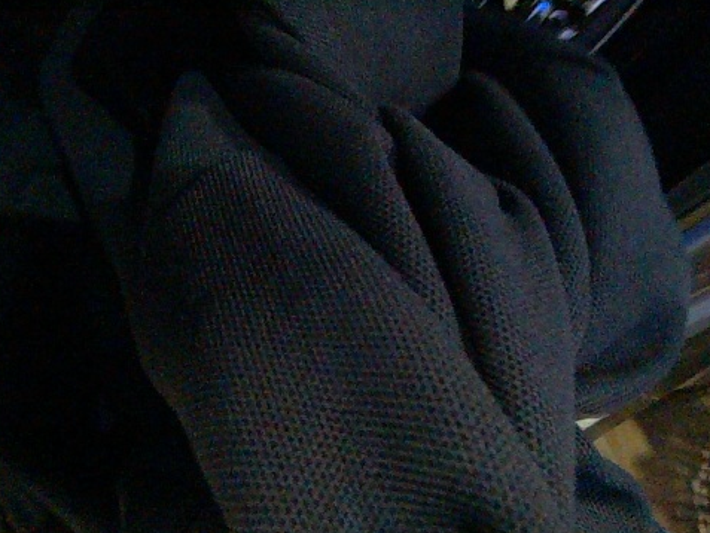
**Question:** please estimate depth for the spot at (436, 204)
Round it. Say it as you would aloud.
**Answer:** eight centimetres

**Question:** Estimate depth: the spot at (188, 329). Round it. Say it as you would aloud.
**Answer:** seven centimetres

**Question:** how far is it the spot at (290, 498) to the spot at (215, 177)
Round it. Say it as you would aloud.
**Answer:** four centimetres

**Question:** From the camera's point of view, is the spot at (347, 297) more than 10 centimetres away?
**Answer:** no

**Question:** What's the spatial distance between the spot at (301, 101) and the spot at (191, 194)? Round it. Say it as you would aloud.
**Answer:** two centimetres

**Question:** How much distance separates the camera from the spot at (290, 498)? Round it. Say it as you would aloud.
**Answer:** six centimetres

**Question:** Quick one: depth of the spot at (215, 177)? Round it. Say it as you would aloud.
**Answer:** eight centimetres

